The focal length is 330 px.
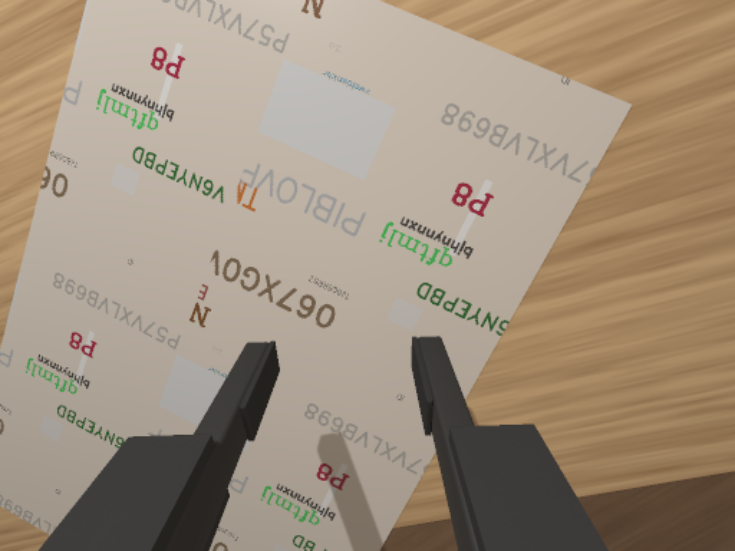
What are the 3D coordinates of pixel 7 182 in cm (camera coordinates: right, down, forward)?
(-16.6, -4.3, 15.1)

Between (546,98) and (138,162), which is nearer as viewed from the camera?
(546,98)

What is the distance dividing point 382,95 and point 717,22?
0.110 meters

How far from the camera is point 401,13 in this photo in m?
0.119

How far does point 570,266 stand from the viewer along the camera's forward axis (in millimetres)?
122

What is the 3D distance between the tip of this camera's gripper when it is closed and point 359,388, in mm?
34

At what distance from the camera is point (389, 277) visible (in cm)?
13.2

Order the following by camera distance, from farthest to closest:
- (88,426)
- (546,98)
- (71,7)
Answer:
(88,426), (71,7), (546,98)

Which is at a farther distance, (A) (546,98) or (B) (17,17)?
(B) (17,17)

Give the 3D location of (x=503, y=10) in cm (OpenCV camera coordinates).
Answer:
(4.7, -9.2, 11.4)

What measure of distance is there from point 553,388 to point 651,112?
104 mm

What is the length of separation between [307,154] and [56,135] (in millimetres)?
115

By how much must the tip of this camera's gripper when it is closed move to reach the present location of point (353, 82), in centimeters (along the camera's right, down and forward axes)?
(0.3, -10.0, 1.0)

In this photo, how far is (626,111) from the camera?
0.113 m

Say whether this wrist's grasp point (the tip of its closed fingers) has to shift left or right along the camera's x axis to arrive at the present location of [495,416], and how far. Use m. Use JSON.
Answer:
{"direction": "right", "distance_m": 0.060}

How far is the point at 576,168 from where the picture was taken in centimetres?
11.7

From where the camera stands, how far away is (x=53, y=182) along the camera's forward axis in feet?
0.484

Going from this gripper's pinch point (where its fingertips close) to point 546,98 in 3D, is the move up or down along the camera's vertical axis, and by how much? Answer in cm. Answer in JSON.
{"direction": "up", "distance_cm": 9.0}

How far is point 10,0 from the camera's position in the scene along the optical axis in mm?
139

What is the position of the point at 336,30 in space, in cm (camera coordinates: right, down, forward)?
(-1.2, -9.1, 12.2)

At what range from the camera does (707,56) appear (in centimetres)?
10.8

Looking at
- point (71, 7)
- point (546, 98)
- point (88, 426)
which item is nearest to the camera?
point (546, 98)

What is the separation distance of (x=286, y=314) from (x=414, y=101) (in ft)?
0.324

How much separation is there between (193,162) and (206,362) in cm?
8.7

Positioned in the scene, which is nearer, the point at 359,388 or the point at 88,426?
the point at 359,388

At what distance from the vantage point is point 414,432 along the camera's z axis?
14.0cm

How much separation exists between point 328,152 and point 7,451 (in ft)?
0.749
